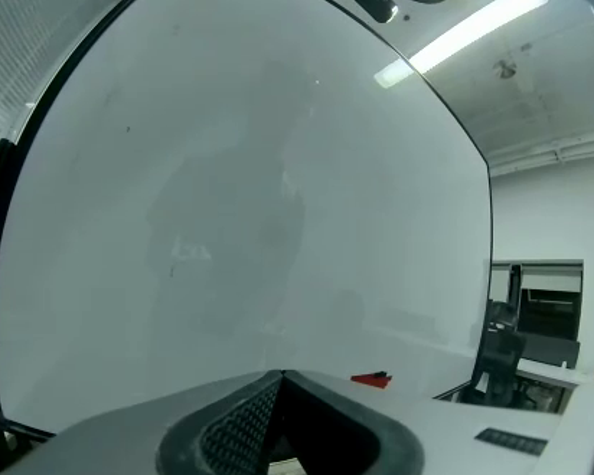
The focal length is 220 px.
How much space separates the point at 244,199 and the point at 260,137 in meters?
0.08

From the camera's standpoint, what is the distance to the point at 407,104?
40.9 centimetres

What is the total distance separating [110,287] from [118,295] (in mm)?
11

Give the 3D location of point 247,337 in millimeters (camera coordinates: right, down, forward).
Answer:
(-52, 105, 210)

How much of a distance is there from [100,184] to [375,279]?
35.2 centimetres

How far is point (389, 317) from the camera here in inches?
12.58

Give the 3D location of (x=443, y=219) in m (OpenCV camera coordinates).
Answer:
(0.315, -0.045, 0.427)

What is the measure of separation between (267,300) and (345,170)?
0.665 ft

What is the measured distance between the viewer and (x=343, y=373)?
0.27 m

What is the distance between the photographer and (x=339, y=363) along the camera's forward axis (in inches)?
10.43

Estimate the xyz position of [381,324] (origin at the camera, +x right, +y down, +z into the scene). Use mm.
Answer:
(132, 133, 309)

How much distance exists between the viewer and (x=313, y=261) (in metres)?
0.26

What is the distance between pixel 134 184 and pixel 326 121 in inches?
9.90

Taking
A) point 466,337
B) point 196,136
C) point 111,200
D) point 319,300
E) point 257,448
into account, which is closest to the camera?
point 257,448

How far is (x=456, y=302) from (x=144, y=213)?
0.61 metres

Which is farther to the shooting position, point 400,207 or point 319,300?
point 400,207

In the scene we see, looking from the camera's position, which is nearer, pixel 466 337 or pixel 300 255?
pixel 300 255

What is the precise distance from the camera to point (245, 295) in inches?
8.48

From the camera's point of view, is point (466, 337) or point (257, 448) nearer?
point (257, 448)

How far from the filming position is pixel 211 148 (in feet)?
0.70

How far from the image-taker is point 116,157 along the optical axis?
16.8 centimetres

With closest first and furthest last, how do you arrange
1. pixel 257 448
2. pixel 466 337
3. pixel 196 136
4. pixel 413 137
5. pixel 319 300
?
pixel 257 448 < pixel 196 136 < pixel 319 300 < pixel 413 137 < pixel 466 337

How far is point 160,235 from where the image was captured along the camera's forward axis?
182 millimetres
